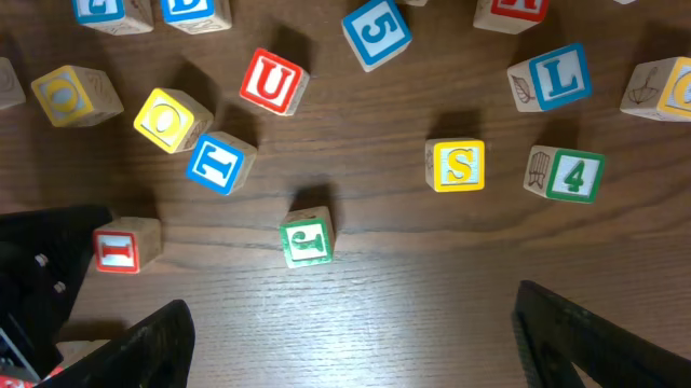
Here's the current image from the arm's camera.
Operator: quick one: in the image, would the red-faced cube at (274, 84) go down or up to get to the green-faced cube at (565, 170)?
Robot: down
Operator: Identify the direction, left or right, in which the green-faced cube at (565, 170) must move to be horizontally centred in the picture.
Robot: left
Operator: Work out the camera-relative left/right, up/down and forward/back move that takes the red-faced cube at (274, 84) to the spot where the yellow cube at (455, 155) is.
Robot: 106 mm right / 41 mm down / 3 mm forward
